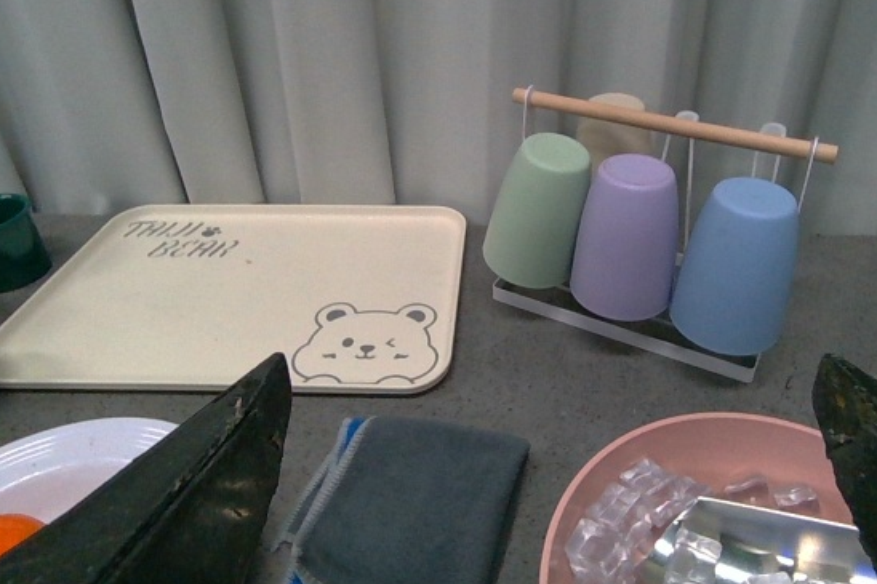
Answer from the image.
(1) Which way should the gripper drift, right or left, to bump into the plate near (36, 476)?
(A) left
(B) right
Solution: (A)
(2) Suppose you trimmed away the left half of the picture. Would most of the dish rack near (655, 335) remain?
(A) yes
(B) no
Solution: (A)
